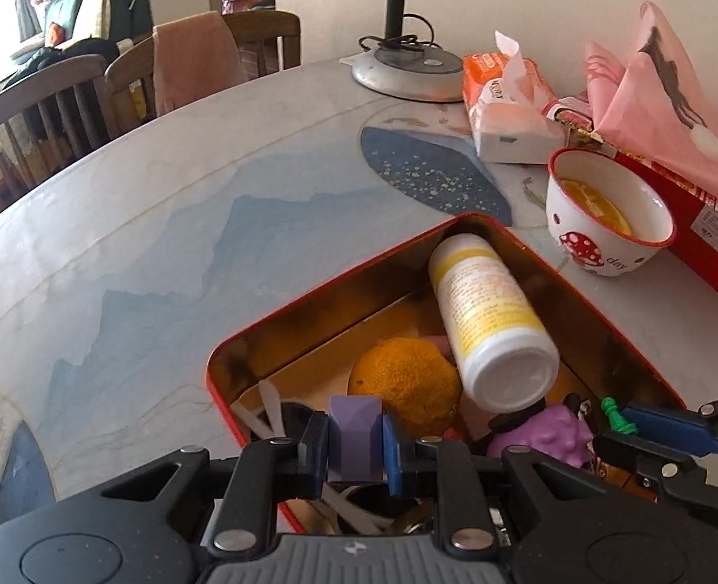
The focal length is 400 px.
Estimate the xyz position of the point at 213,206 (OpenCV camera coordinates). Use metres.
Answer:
(-0.122, -0.074, 0.321)

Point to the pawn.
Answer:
(616,416)

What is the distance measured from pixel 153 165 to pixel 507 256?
34.5cm

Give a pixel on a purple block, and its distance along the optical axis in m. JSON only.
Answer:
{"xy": [355, 440], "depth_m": 0.128}

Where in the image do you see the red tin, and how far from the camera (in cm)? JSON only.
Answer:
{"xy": [338, 289], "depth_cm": 20.0}

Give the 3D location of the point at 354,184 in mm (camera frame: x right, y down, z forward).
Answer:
(-3, -93, 342)

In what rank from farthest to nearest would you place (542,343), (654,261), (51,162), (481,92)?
(51,162)
(481,92)
(654,261)
(542,343)

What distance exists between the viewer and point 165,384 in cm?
22.0

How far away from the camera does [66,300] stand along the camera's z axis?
0.256 meters

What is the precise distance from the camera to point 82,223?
0.309 m

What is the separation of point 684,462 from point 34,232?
50.6 cm

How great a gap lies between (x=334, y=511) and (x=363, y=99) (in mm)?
445

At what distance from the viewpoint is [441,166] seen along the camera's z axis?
1.204 ft

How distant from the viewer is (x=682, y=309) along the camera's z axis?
0.273 meters

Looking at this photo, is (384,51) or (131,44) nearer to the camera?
(384,51)

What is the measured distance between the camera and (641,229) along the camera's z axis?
28.0 centimetres

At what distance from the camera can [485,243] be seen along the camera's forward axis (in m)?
0.227

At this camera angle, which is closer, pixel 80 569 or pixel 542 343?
pixel 80 569

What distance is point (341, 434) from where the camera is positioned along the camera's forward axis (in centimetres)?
13.0

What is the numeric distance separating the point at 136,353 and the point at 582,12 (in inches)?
26.88

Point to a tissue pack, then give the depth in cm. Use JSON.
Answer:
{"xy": [505, 111], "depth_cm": 33.3}
